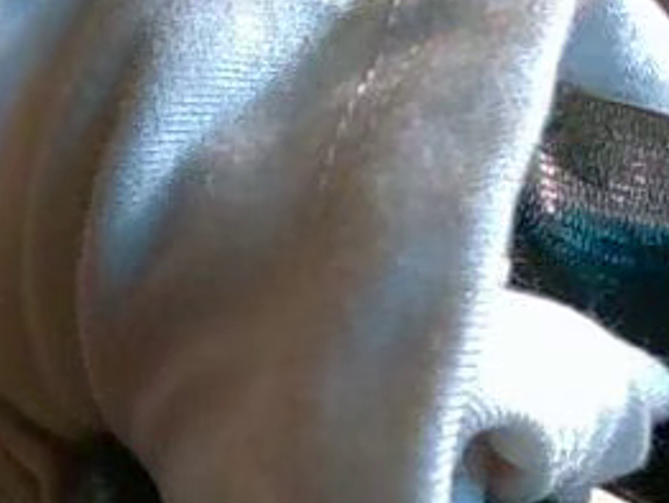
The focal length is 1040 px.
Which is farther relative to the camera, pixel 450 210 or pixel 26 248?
pixel 26 248

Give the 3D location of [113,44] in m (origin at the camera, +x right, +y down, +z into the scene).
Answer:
(-0.016, -0.015, 0.078)

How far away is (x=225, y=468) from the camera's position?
6.6cm

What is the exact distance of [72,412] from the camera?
0.08 metres

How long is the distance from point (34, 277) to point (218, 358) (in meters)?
0.02

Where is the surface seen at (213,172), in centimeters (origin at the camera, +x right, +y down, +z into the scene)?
(-0.8, -0.5, 7.3)

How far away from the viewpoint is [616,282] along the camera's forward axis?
3.02 inches

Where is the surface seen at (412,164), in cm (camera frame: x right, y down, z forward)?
(0.4, -0.5, 6.4)

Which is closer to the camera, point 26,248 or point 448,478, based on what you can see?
point 448,478

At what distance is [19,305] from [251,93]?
27 mm

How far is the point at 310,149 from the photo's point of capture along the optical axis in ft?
0.23

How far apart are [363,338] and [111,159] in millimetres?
25

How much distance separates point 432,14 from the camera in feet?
0.24

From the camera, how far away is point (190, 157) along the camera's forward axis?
2.93 inches

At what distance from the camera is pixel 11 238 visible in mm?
84

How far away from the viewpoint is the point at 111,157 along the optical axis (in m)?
0.07

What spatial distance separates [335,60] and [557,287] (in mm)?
22

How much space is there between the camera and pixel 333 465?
6.1 centimetres
